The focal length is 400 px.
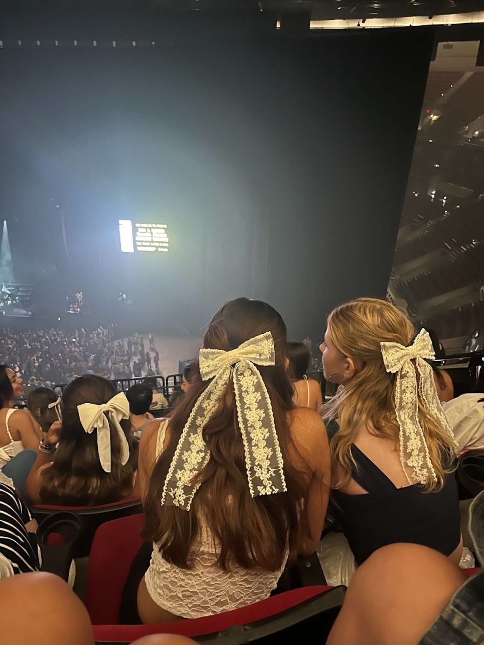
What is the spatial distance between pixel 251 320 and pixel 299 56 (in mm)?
4776

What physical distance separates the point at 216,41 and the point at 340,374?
4667mm

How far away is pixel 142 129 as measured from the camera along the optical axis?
5.31 metres

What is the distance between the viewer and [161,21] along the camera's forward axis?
4.22 m

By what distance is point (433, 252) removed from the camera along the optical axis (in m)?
5.72

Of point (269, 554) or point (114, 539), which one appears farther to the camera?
point (114, 539)

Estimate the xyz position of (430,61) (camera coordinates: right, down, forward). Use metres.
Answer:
(2.06, -2.86, 4.42)

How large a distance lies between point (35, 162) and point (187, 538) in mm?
5973

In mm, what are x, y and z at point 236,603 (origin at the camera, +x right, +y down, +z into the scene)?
(-13, 700, 1006)

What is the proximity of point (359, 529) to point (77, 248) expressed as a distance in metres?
5.78

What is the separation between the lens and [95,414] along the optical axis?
5.01 feet

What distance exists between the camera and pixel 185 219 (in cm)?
585

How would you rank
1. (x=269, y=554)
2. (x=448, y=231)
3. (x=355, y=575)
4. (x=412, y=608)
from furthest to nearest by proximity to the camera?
(x=448, y=231) > (x=269, y=554) > (x=355, y=575) > (x=412, y=608)

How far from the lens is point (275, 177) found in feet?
18.4

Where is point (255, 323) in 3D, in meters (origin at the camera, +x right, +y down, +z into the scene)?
(0.03, 0.00, 1.05)

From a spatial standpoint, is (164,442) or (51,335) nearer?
(164,442)

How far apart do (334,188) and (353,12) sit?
6.47 feet

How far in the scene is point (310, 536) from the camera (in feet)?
3.71

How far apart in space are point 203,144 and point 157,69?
0.99 meters

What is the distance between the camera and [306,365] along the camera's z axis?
261 centimetres

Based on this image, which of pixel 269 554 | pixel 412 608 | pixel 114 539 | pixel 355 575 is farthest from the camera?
pixel 114 539

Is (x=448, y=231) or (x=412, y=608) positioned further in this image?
(x=448, y=231)

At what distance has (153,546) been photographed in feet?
3.54
